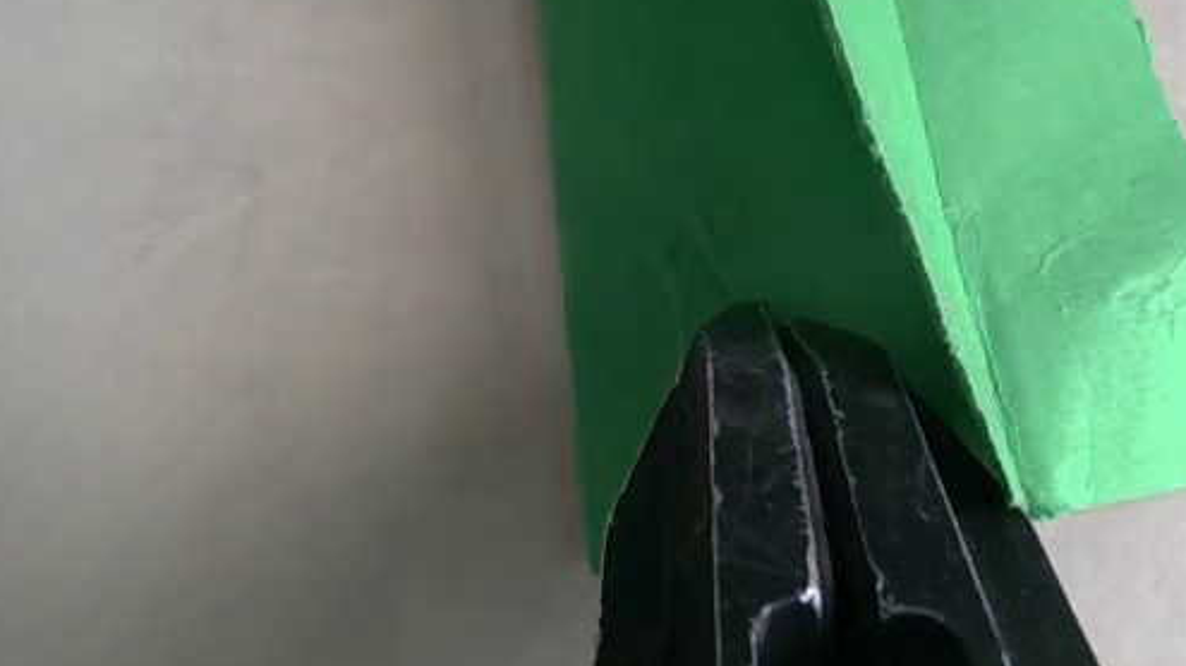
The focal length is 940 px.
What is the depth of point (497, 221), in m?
0.113
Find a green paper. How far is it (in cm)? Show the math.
Position in the image: (961, 125)
Edges: (558, 168), (1169, 117)
Apparent size = √((1169 - 558)² + (168 - 117)²) = 613 px
Physical size ≈ 8.3 cm
Depth = focal length · physical size / apparent size = 940 · 8.3 / 613 = 12.7 cm
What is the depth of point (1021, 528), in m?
0.066
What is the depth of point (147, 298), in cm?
10.4
